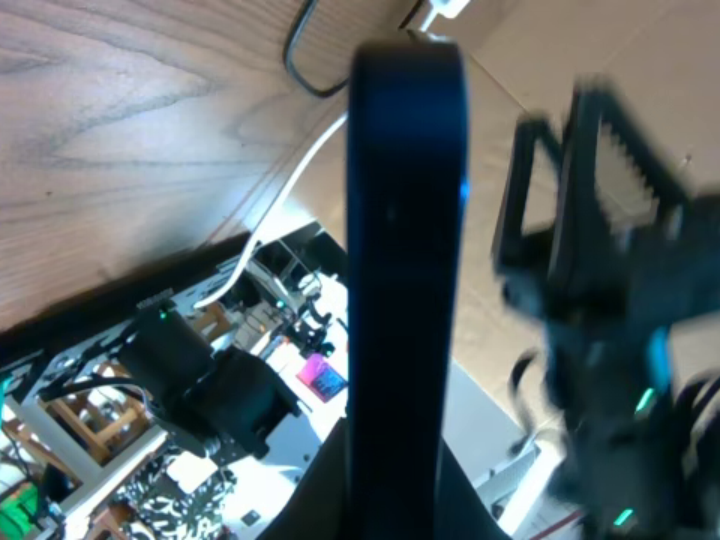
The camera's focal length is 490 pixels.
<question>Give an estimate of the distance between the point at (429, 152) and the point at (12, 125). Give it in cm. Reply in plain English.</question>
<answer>The point at (429, 152) and the point at (12, 125) are 20.5 centimetres apart.</answer>
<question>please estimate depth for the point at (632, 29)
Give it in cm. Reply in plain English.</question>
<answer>Along the camera's viewing axis, the point at (632, 29) is 72.0 centimetres out.</answer>
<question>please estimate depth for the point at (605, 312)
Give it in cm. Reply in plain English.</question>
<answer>The camera sees the point at (605, 312) at a depth of 19.3 centimetres.</answer>
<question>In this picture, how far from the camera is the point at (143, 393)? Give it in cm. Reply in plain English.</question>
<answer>Looking through the camera, the point at (143, 393) is about 43.3 centimetres away.</answer>
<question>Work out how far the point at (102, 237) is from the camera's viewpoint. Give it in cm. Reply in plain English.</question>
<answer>The point at (102, 237) lies at roughly 32.3 centimetres from the camera.</answer>
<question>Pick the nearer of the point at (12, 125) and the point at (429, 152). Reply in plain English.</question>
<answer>Between the point at (12, 125) and the point at (429, 152), the one that comes first in depth is the point at (429, 152).</answer>
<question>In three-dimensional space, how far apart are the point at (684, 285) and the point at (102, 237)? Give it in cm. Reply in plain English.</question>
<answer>In the real scene, the point at (684, 285) and the point at (102, 237) are separated by 32.6 centimetres, point to point.</answer>
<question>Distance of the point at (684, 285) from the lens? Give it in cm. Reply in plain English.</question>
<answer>The point at (684, 285) lies at roughly 18.6 centimetres from the camera.</answer>
